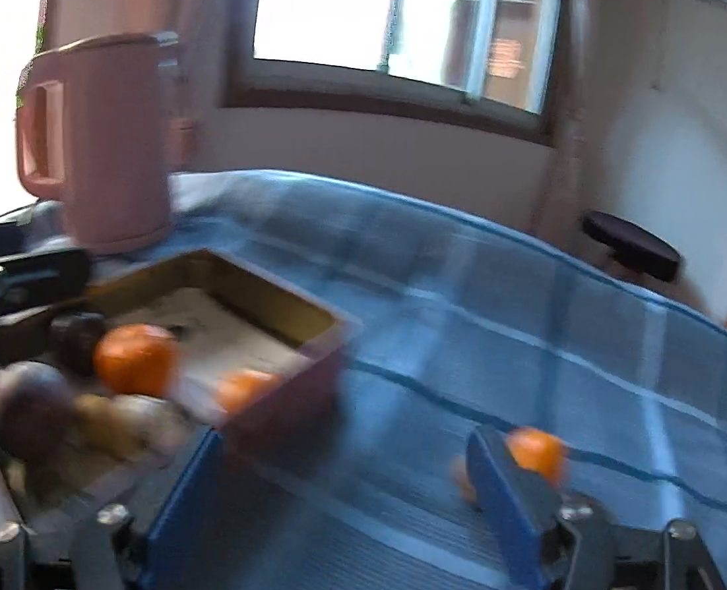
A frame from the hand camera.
What's the depth of the box at (288, 383) in this frame? -> 18.0 centimetres
What's the depth of the tangerine at (536, 452) in this frame? -> 18.3 centimetres
What's the depth of the spot at (82, 487) in this frame? -> 14.4 centimetres
What's the depth of the spot at (552, 119) in this frame? -> 202.2 centimetres
What's the depth of the spot at (16, 494) in this frame? -> 12.2 centimetres
